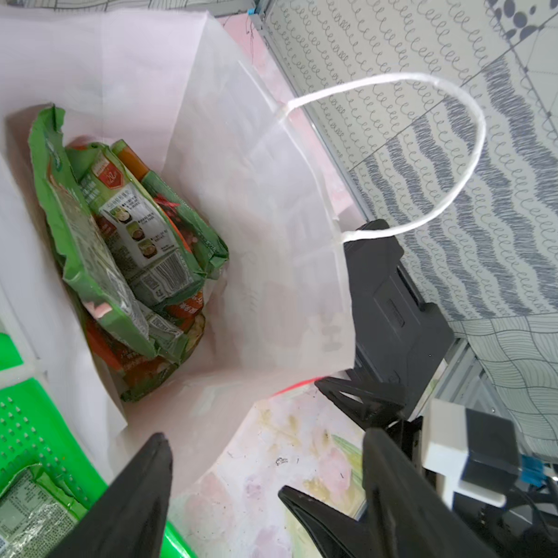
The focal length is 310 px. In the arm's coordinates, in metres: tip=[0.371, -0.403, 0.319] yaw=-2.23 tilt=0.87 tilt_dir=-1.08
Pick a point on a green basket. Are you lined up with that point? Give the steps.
Green basket: at (1, 433)
Spot straight below the gripper: (220, 427)
Gap right in the picture ≈ -0.127 m
Gap up in the picture ≈ -0.025 m
Picture right, in the arm's axes = (cos(yaw), sin(yaw)) = (cos(-2.23), sin(-2.23)) = (-0.612, -0.790)
Picture up, in the arm's axes = (-sin(yaw), cos(yaw)) = (0.790, -0.612)
Move = gap right × picture right + gap up × picture up = -0.127 × (-0.612, -0.790) + (-0.025) × (0.790, -0.612) = (0.058, 0.116) m
New position = tip + move = (0.371, -0.403) + (0.058, 0.116) = (0.429, -0.287) m
Distance to move = √(0.058² + 0.116²) = 0.130 m
Lined up (within 0.02 m)? 0.130 ≥ 0.02, so no
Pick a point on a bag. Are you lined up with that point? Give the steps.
Bag: at (150, 78)
Spot straight below the gripper: (220, 427)
Gap right in the picture ≈ -0.045 m
Gap up in the picture ≈ 0.188 m
Picture right, in the arm's axes = (cos(yaw), sin(yaw)) = (cos(-2.23), sin(-2.23)) = (-0.612, -0.790)
Picture up, in the arm's axes = (-sin(yaw), cos(yaw)) = (0.790, -0.612)
Move = gap right × picture right + gap up × picture up = -0.045 × (-0.612, -0.790) + 0.188 × (0.790, -0.612) = (0.176, -0.080) m
New position = tip + move = (0.371, -0.403) + (0.176, -0.080) = (0.547, -0.483) m
Distance to move = √(0.176² + (-0.080)²) = 0.193 m
Lined up (within 0.02 m)? 0.193 ≥ 0.02, so no
